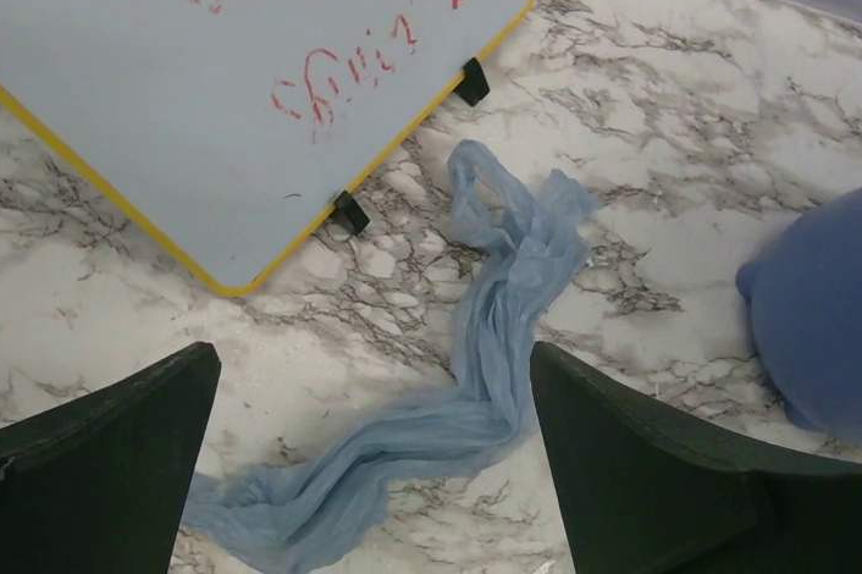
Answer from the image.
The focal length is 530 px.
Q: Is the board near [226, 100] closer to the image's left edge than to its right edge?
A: yes
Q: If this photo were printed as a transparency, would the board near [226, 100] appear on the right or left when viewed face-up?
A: left
